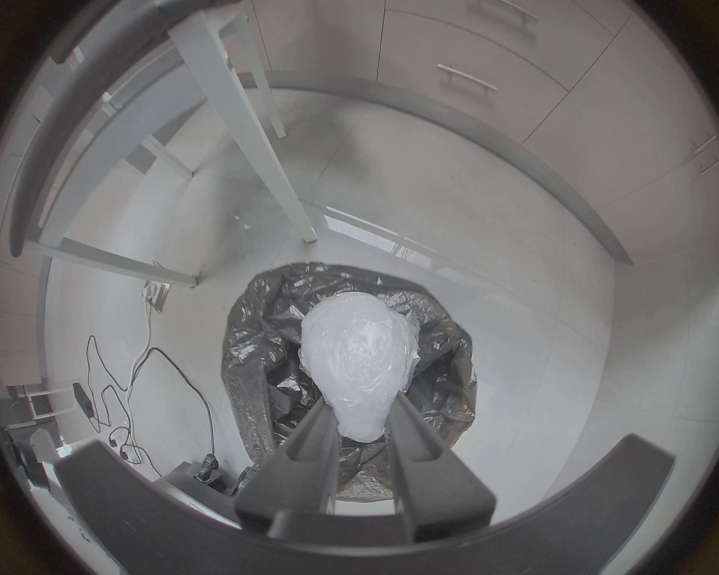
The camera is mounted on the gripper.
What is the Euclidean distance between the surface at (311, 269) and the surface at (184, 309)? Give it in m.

0.481 metres

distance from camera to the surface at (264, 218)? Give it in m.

0.437 metres

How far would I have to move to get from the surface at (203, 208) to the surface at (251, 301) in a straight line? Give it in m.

0.514 metres

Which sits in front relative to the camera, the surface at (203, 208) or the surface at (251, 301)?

the surface at (251, 301)

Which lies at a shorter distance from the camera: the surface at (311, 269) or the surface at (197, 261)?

the surface at (311, 269)

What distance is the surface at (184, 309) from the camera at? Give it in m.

0.395 metres

